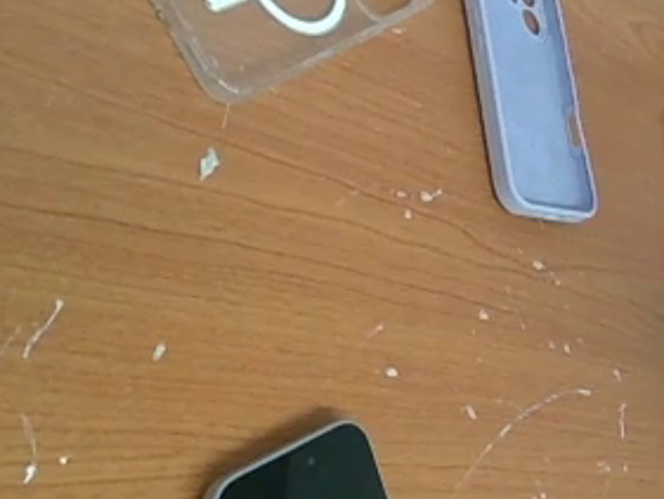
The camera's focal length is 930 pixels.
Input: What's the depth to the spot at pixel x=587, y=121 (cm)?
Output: 52.5
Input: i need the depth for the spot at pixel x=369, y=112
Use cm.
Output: 39.8
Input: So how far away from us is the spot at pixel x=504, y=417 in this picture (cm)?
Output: 40.9
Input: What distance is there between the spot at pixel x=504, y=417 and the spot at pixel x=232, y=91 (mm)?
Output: 186
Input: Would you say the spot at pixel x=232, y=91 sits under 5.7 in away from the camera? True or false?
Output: False
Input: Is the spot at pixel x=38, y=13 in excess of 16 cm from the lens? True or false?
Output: True
